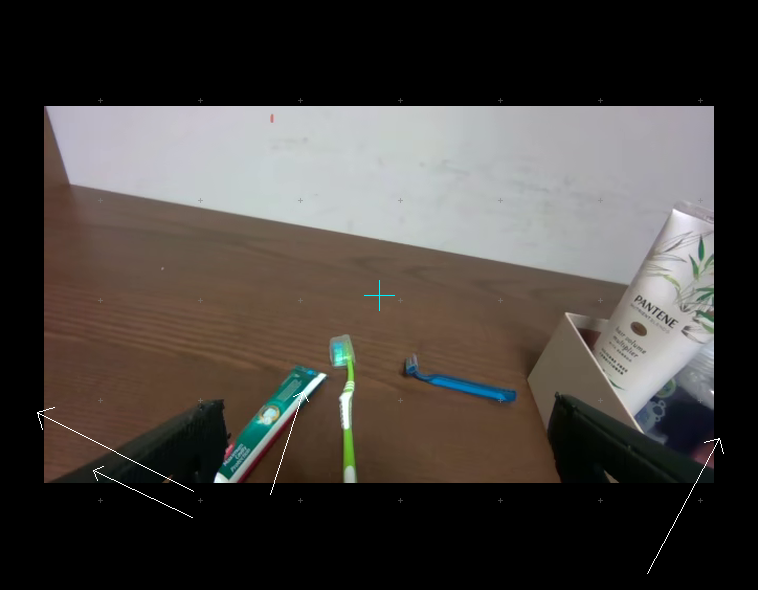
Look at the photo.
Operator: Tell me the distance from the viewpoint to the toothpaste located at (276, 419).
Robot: I'd estimate 25.6 centimeters.
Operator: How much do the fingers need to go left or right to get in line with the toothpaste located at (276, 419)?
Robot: That's 7.9 centimeters left.
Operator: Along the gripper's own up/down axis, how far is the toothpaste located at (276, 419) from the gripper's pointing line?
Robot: Offset is 12.5 centimeters down.
